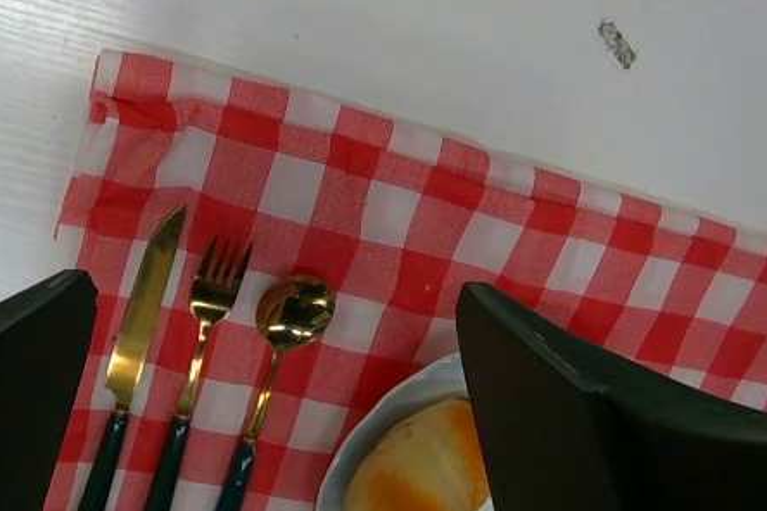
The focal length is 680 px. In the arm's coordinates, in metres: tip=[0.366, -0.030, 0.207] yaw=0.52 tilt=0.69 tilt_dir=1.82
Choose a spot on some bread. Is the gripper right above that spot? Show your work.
Bread: at (415, 491)
Spot straight below the gripper: (204, 166)
Offset right in the image ≈ 0.086 m
Offset up in the image ≈ -0.139 m
Image right, in the arm's axes = (cos(yaw), sin(yaw)) = (cos(0.52), sin(0.52)) = (0.868, 0.497)
Image up, in the arm's axes = (-sin(yaw), cos(yaw)) = (-0.497, 0.868)
Move = offset right · image right + offset up · image up = 0.086 · (0.868, 0.497) + (-0.139) · (-0.497, 0.868) = (0.144, -0.078) m
Target = tip + move = (0.366, -0.030) + (0.144, -0.078) = (0.510, -0.108) m
Length of the move = √(0.144² + (-0.078)²) = 0.164 m
Lined up (within 0.02 m)? 0.164 ≥ 0.02, so no
